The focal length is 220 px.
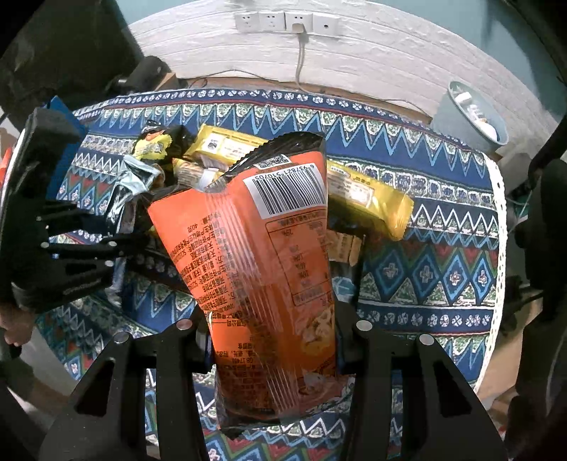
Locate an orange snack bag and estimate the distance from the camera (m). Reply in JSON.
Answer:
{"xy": [262, 255], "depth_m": 0.075}

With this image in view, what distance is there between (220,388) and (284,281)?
2.21 inches

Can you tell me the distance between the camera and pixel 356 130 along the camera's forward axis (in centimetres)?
19.8

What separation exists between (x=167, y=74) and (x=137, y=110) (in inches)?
30.07

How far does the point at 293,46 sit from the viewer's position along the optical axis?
0.542m

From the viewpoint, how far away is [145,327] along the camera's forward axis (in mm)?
171

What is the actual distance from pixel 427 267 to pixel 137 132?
37.2 centimetres

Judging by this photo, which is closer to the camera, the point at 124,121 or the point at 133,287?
the point at 133,287

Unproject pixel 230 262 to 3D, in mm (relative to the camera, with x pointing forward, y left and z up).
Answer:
(75, 15, -12)

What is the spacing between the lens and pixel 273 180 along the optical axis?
0.084 metres

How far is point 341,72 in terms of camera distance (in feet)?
1.938

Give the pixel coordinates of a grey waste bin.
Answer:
[467, 117]

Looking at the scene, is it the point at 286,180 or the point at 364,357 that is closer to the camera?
the point at 364,357

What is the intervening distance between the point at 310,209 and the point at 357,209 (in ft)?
0.311

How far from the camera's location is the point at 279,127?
210 millimetres

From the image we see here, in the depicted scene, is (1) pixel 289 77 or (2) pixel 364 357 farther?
(1) pixel 289 77

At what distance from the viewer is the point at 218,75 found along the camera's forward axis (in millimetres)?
739

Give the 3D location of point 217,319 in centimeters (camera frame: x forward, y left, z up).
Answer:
(7.4, 2.1, -3.3)

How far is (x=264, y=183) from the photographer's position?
0.083 metres
